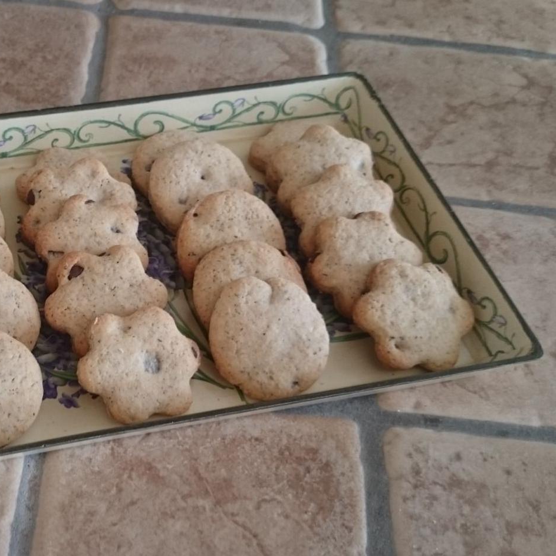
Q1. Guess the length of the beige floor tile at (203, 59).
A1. 156 mm

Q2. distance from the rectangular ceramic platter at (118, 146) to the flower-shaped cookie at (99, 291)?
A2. 138 mm

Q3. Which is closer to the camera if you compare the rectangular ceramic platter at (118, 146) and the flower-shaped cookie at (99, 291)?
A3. the flower-shaped cookie

